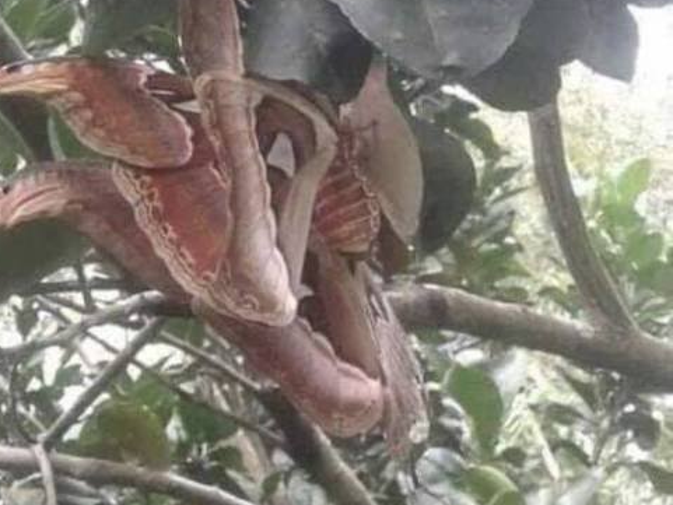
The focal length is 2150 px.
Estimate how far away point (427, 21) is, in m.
0.542
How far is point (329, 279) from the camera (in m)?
0.604
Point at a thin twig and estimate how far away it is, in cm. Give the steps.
Location: (574, 223)
Edge pixels: (535, 112), (619, 329)
Size in the image = √((619 − 535)² + (329 − 112)²) = 233 px
Physical size ≈ 9.4 cm
Distance = focal length × physical size ÷ size in the image = 2150 × 9.4 ÷ 233 = 86.7 cm
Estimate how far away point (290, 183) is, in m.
0.573
